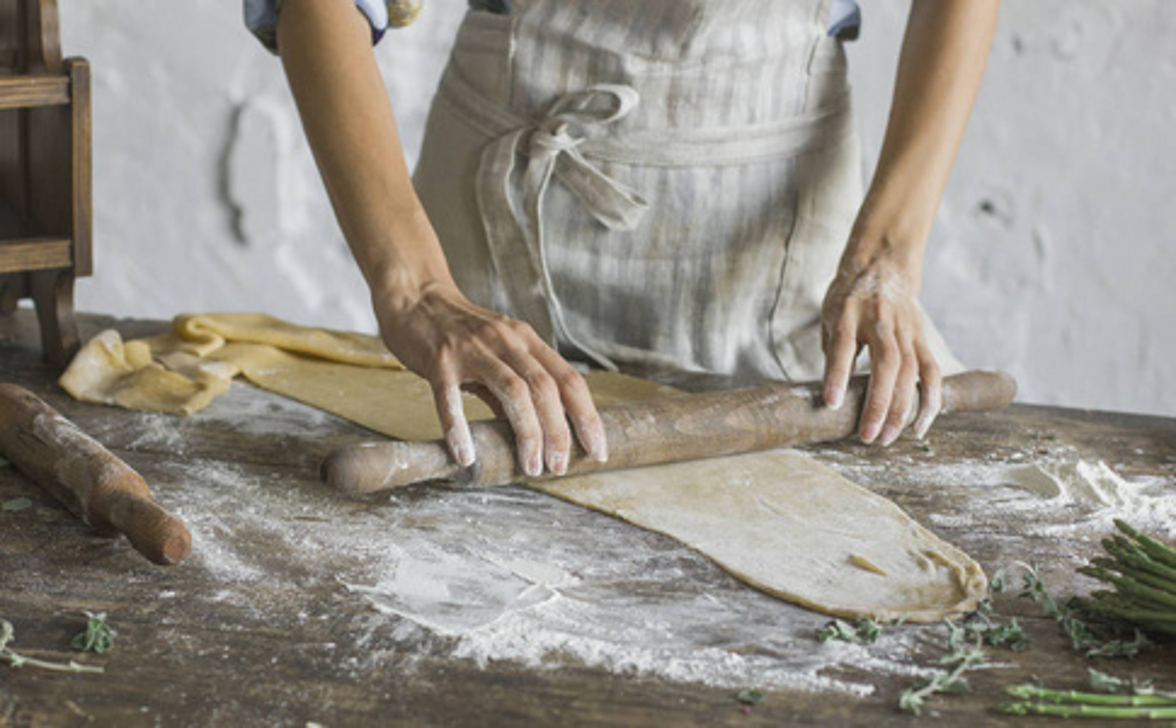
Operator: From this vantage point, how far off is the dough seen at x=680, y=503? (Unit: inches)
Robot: roughly 47 in
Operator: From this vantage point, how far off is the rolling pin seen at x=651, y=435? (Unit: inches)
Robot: roughly 48 in
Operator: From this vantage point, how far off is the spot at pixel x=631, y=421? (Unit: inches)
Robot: roughly 48 in
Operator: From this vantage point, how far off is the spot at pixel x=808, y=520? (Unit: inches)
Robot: roughly 46 in
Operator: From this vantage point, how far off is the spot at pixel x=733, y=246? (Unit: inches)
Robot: roughly 58 in
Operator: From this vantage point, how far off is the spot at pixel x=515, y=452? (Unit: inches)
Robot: roughly 47 in
